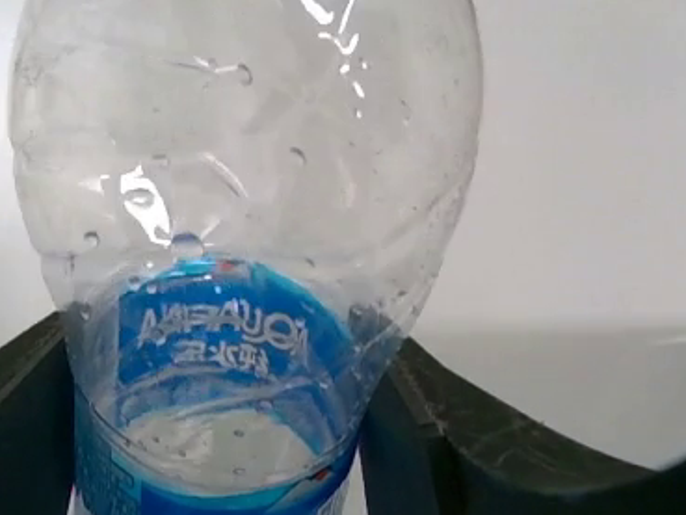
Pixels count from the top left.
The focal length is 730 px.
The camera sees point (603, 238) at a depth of 27.1 inches.
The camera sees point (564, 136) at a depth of 26.2 inches.
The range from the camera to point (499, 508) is 2.5 inches.
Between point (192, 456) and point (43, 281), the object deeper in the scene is point (43, 281).
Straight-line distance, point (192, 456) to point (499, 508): 2.1 inches.
